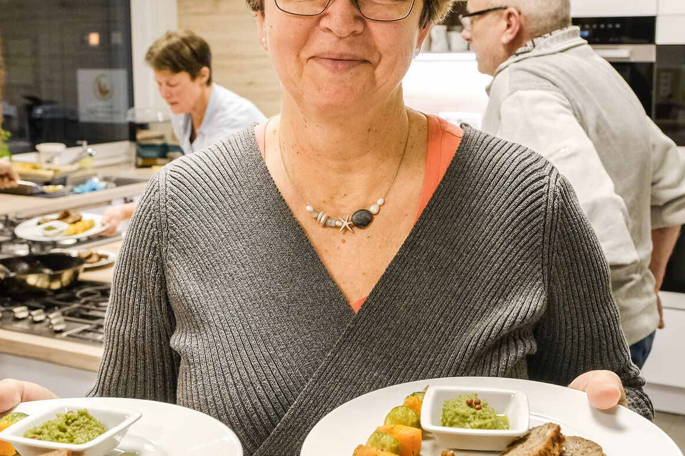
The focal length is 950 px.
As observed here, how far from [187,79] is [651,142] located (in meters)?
1.86

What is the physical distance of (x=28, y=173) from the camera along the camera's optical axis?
13.6ft

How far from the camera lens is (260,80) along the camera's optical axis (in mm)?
5532

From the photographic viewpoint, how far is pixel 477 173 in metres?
1.11

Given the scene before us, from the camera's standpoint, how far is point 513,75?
229 centimetres

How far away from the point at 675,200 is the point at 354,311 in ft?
5.49

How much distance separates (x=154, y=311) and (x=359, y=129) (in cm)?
32

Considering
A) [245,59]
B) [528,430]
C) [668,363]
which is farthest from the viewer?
[245,59]

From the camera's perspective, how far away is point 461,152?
113 centimetres

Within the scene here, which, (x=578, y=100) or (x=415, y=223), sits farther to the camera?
(x=578, y=100)

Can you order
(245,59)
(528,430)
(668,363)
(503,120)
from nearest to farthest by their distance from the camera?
(528,430), (503,120), (668,363), (245,59)

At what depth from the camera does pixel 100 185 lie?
4.16m

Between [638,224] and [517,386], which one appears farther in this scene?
[638,224]

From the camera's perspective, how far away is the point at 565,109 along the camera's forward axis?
7.11 ft

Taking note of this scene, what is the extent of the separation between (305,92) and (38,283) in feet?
5.62

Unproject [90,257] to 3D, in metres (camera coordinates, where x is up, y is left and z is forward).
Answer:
(-0.09, 0.75, 2.80)

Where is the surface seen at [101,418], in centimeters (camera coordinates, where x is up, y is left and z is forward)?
(-21, 26, 101)

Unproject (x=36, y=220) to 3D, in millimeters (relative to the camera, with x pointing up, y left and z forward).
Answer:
(22, 931, 2845)

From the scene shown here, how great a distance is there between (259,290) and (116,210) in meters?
1.99

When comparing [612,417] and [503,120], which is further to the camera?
[503,120]

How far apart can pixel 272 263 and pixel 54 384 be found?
128 centimetres

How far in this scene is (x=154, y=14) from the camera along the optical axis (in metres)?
5.75

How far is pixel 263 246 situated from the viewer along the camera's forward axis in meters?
1.09
